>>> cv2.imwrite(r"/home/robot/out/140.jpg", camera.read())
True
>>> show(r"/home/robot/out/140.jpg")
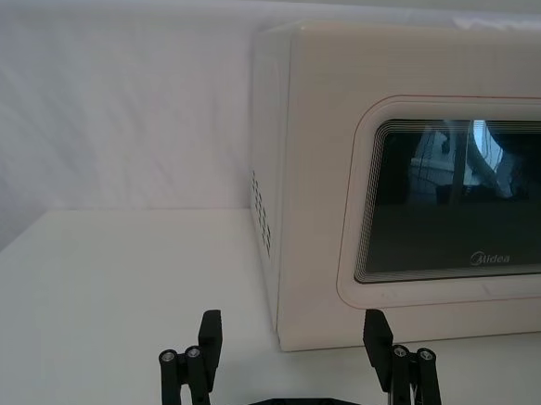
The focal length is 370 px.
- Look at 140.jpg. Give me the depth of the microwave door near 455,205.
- 26.8 cm
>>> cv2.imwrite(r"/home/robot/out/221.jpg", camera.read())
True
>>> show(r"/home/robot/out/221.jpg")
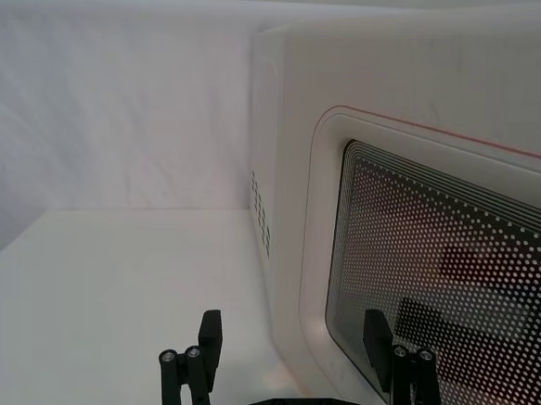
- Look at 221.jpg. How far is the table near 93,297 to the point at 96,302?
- 0.9 cm
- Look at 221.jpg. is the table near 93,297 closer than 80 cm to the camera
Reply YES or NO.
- YES
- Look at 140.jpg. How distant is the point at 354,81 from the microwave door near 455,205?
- 12.5 cm
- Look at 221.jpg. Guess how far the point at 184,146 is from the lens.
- 53.8 cm
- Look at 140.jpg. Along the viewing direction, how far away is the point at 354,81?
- 21.6 cm
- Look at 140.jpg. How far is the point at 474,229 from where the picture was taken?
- 27.9 cm
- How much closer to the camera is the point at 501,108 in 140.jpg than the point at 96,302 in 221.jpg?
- 14.1 cm
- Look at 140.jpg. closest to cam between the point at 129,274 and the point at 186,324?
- the point at 186,324
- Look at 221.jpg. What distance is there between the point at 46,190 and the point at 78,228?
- 9.9 cm
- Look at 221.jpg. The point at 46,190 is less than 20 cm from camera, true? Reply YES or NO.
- NO
